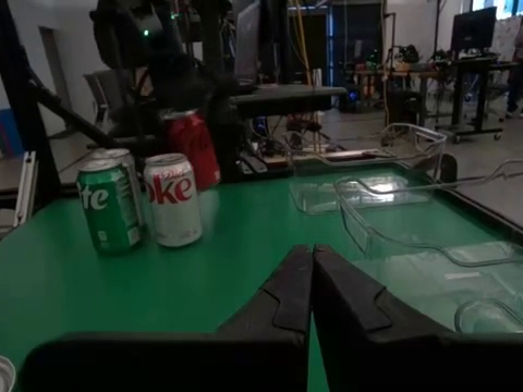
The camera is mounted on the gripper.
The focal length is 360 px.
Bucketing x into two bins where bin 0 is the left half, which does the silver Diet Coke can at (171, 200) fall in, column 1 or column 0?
column 0
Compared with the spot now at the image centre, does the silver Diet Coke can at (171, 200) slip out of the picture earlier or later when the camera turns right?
earlier
